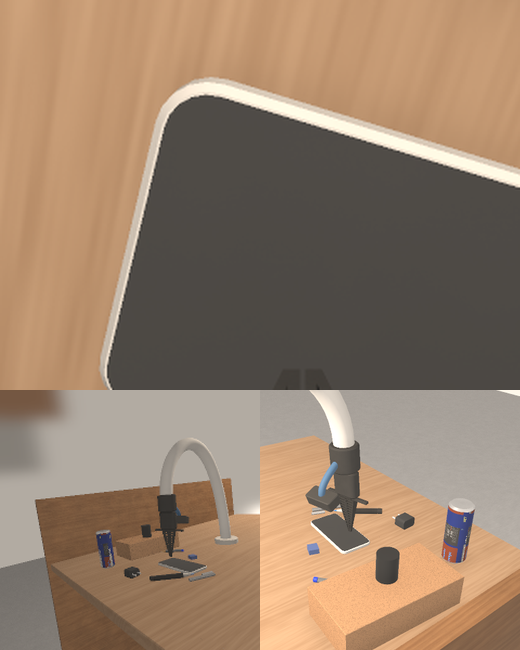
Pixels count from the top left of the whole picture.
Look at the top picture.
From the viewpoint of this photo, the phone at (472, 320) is 132 mm away.
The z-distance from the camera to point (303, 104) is 125 mm.
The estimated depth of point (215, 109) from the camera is 121 mm.
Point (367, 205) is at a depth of 125 mm.
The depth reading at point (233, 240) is 130 mm.
